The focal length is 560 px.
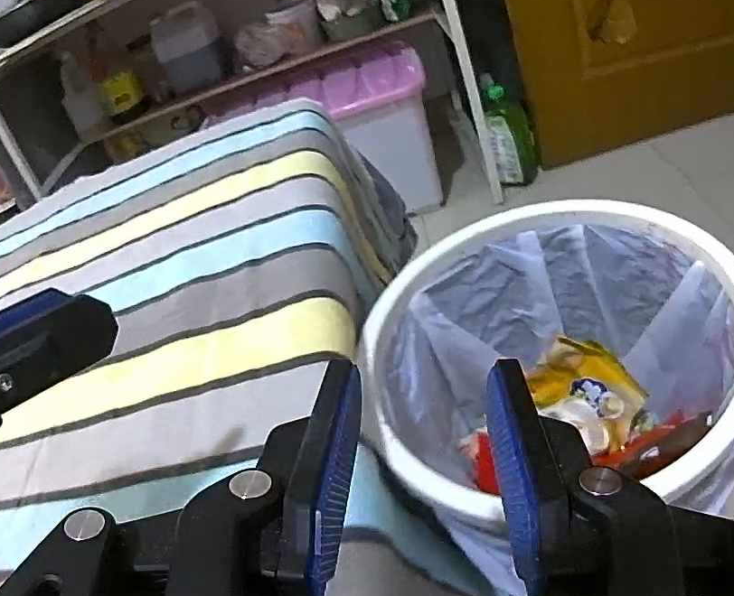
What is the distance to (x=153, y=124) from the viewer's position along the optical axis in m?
1.363

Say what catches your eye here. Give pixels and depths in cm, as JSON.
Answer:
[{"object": "yellow wrapper", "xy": [581, 369], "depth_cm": 38.0}]

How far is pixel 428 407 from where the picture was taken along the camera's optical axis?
0.379 meters

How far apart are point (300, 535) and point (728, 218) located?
1130 millimetres

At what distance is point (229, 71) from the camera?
4.173ft

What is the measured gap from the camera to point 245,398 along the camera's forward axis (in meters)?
0.281

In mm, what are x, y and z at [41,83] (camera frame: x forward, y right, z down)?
(1195, -867, -527)

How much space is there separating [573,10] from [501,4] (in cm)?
16.4

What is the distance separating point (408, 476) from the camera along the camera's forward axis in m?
0.261

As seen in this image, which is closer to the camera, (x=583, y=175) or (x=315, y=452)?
(x=315, y=452)

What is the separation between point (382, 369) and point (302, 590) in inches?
10.58

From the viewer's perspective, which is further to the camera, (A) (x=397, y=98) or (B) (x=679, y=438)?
(A) (x=397, y=98)

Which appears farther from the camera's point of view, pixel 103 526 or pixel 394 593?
pixel 394 593

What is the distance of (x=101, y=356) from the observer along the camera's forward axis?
143 millimetres

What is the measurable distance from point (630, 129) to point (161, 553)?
134.9cm

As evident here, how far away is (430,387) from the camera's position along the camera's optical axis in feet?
1.274

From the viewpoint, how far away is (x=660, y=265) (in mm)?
345

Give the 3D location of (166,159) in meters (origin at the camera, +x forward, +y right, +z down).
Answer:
(0.583, -0.227, -0.150)
